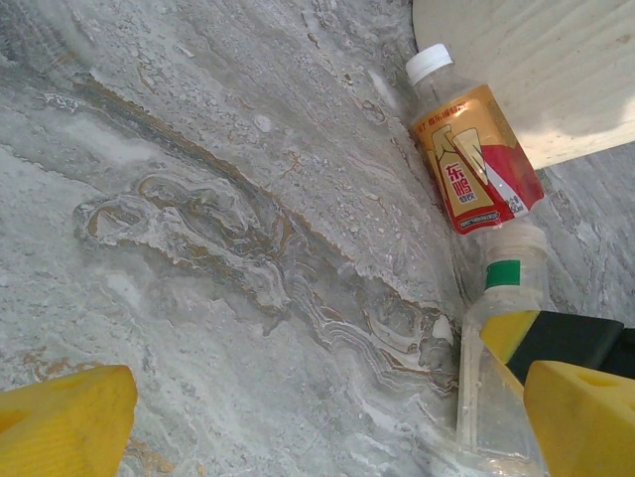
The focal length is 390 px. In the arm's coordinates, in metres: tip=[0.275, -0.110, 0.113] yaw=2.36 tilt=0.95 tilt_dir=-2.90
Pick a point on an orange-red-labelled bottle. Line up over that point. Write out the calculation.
Orange-red-labelled bottle: pixel (468, 159)
Spot straight below the gripper: (194, 377)
Offset right in the picture ≈ 0.154 m
Offset up in the picture ≈ 0.137 m
Picture right, in the arm's axes = (cos(yaw), sin(yaw)) = (cos(2.36), sin(2.36)) = (-0.710, 0.704)
Picture up, in the arm's axes = (-sin(yaw), cos(yaw)) = (-0.704, -0.710)
Move = offset right · picture right + offset up · picture up = 0.154 · (-0.710, 0.704) + 0.137 · (-0.704, -0.710) = (-0.206, 0.011) m
Goal = tip + move = (0.275, -0.110) + (-0.206, 0.011) = (0.069, -0.099) m
Distance to move = √((-0.206)² + 0.011²) = 0.206 m
Lined up already (within 0.02 m)? 0.206 ≥ 0.02, so no
